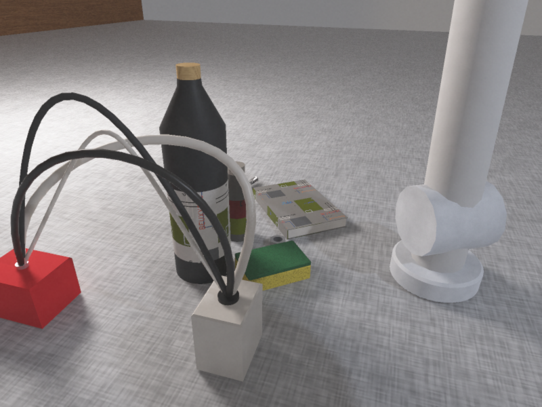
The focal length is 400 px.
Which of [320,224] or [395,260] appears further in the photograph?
[320,224]

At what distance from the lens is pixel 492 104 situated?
18.96 inches

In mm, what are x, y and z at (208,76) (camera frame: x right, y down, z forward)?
(-313, -630, 2008)

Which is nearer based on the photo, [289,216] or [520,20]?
[520,20]

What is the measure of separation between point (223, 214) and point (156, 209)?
0.938 feet

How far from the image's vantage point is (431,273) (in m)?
0.584

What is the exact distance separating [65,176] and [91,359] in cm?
22.1

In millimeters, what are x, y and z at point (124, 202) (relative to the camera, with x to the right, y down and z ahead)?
(-303, -2, 836)

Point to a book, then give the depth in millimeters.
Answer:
[299, 209], 778 millimeters

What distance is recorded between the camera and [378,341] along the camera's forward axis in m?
0.515

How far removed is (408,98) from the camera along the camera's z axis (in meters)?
1.677

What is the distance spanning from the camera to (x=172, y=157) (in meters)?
0.519

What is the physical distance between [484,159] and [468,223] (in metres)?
0.086

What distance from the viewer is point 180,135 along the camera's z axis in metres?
0.500

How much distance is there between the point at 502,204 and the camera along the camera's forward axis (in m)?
0.549

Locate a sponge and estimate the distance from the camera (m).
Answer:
(276, 265), 0.600 m

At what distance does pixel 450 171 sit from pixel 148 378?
45.0 cm

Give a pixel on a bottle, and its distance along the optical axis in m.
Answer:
[196, 171], 0.523 m

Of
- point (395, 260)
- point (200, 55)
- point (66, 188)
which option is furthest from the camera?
point (200, 55)

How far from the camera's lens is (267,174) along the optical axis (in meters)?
0.970
